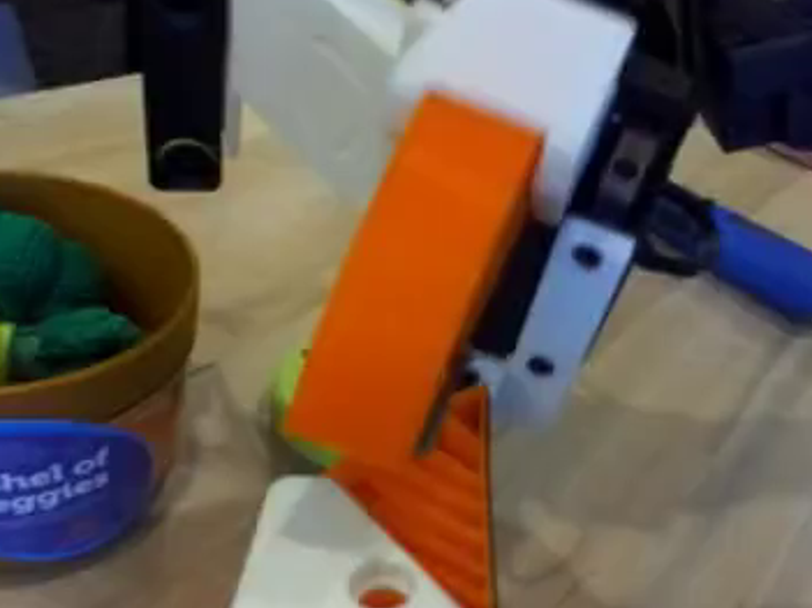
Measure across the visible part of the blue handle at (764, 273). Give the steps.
True size ≈ 4.4 cm
Edge pixels: (752, 295), (785, 239)
Size in pixels = √((785 - 752)² + (295 - 239)²) = 65 px
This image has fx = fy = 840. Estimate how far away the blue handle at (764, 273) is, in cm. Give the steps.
Depth = focal length × true size / size in pixels = 840 × 4.4 / 65 = 56.9 cm
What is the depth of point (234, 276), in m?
0.49
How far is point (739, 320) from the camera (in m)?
0.58
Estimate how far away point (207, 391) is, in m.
0.41
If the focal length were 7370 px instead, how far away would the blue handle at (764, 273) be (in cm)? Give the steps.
Depth = focal length × true size / size in pixels = 7370 × 4.4 / 65 = 498.9 cm
